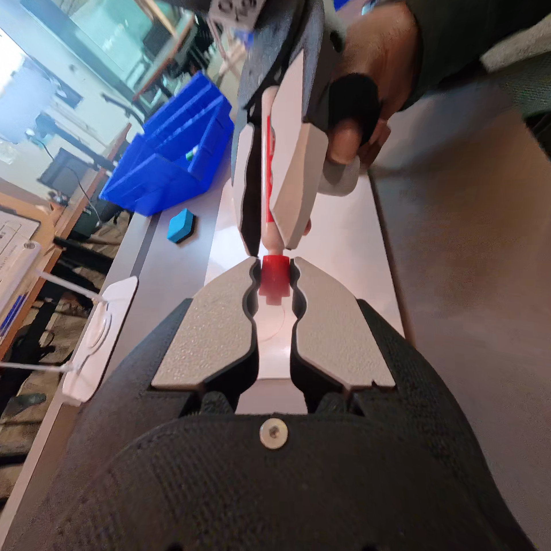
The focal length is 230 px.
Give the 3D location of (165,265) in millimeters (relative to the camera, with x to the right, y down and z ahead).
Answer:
(-199, -19, 418)

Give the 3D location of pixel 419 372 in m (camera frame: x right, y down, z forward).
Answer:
(0.042, 0.028, 0.067)

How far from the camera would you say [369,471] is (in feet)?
0.146

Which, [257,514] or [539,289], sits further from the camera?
[539,289]

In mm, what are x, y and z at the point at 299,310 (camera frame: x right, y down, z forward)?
(11, 16, 104)

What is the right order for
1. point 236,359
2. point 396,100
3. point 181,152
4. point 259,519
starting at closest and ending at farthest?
point 259,519 → point 236,359 → point 396,100 → point 181,152

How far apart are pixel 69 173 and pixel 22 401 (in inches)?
85.40

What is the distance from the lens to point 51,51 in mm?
3979

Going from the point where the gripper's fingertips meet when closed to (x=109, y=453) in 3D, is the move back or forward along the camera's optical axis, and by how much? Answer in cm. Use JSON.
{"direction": "back", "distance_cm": 9.5}

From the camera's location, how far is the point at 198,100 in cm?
48.0

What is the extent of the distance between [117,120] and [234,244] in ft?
20.713

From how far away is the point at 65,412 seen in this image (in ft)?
1.352

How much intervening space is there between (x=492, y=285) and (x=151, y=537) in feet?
0.618

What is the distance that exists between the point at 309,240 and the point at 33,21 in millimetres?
6735

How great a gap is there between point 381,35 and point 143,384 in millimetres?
201

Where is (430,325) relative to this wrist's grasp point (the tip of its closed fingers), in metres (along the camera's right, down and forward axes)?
(0.102, 0.042, 0.007)

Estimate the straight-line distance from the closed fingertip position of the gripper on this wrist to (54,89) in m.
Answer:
0.830

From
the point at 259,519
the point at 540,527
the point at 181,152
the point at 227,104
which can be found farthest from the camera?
the point at 181,152

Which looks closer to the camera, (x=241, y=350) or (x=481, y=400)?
(x=241, y=350)

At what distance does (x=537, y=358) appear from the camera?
0.119 m

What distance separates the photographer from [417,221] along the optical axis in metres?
0.184

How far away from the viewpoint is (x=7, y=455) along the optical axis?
1274mm

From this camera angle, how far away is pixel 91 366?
41.9cm

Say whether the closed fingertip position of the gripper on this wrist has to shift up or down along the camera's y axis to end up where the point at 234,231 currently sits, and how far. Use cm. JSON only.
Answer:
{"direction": "up", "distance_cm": 5.4}

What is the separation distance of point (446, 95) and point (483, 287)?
192 millimetres

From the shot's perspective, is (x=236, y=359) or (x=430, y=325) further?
(x=430, y=325)

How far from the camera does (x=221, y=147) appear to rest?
463mm
